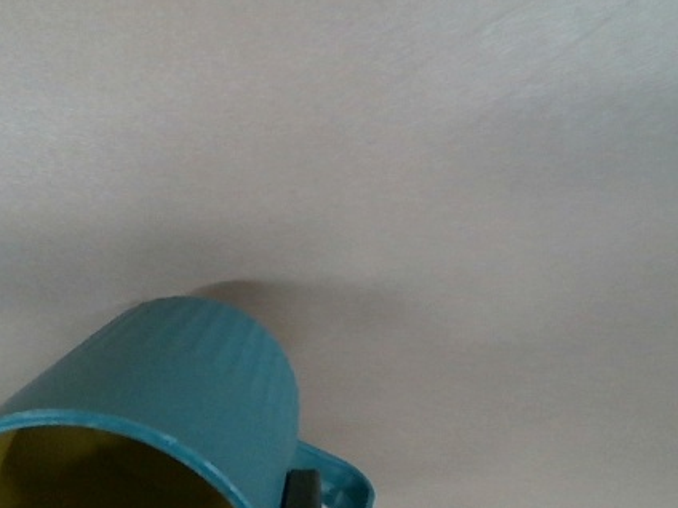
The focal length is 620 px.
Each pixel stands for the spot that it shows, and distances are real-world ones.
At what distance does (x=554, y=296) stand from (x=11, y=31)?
213 mm

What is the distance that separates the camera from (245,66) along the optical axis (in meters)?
0.21

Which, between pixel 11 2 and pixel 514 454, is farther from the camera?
pixel 514 454

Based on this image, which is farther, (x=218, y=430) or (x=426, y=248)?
(x=426, y=248)

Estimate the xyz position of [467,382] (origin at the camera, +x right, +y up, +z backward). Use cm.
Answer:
(4.8, -4.9, -23.3)

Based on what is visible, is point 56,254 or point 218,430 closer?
point 218,430

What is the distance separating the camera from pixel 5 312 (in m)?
0.23

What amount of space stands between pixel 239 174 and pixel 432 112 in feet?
0.23

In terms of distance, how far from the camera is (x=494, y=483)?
240 millimetres

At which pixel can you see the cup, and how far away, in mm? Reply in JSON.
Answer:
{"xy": [152, 395], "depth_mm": 129}

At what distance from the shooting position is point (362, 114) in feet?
0.71

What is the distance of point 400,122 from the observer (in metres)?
0.22

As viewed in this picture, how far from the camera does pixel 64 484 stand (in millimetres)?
188

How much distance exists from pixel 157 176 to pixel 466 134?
0.11 metres

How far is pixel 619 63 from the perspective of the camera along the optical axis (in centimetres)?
21.4

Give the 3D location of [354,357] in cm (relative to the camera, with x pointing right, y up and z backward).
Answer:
(0.6, -3.9, -23.1)

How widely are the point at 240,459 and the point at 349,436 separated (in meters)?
0.11

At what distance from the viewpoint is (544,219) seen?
0.22 metres
